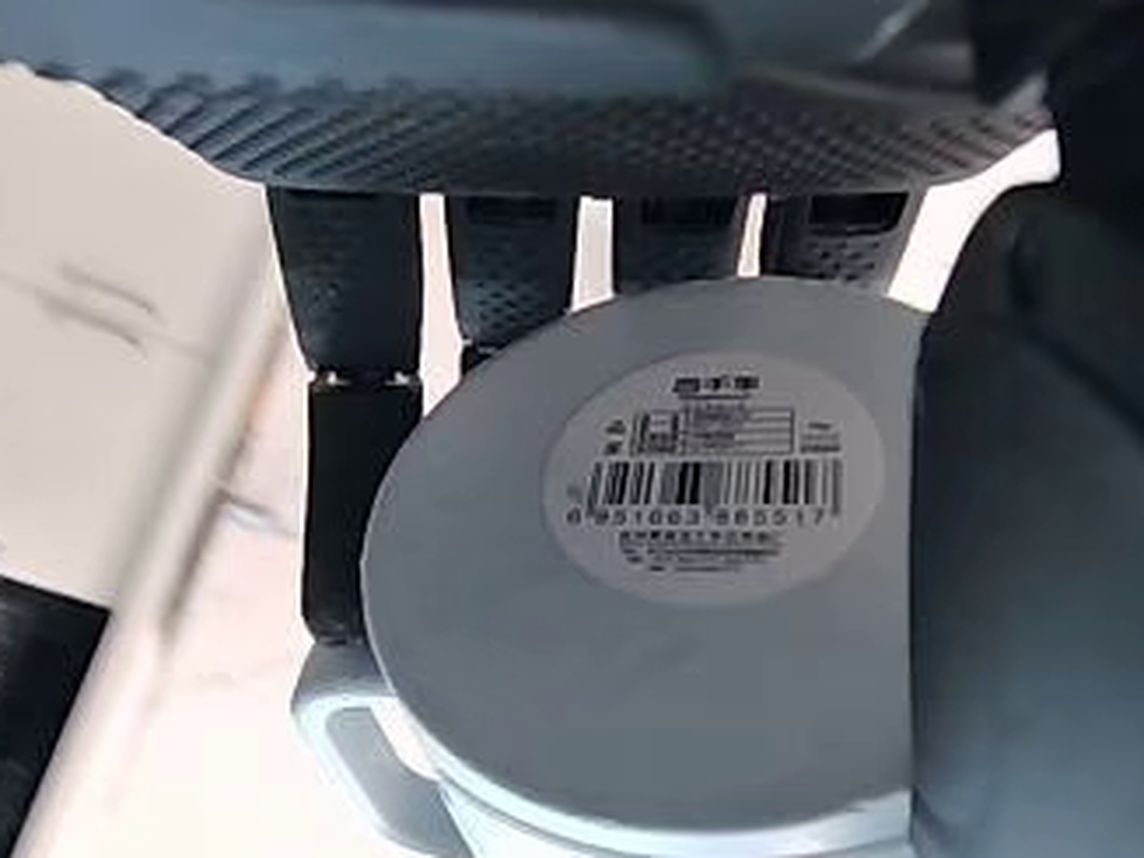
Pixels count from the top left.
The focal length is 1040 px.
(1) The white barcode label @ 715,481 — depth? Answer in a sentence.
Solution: The white barcode label @ 715,481 lies at roughly 3.5 in from the camera.
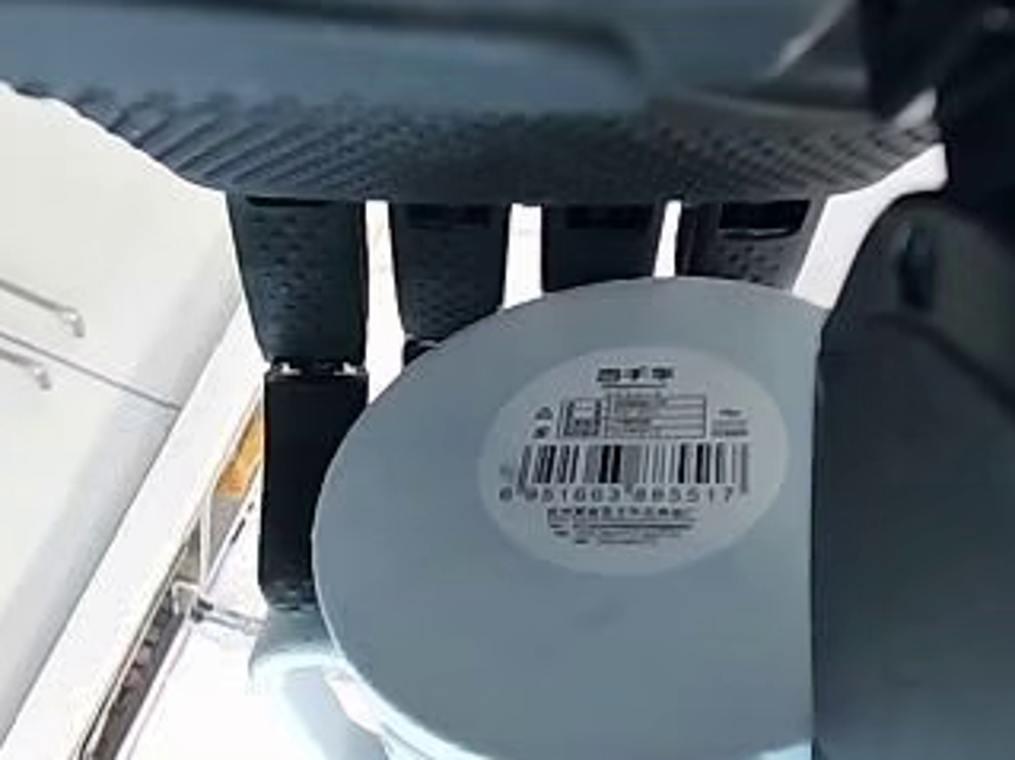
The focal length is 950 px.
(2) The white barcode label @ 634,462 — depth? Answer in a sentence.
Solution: The white barcode label @ 634,462 lies at roughly 3.6 in from the camera.
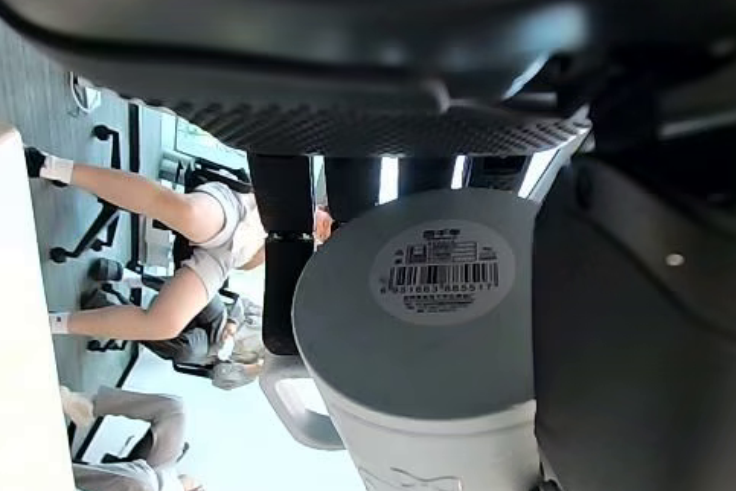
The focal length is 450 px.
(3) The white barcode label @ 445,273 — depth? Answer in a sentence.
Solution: The white barcode label @ 445,273 lies at roughly 3.5 in from the camera.
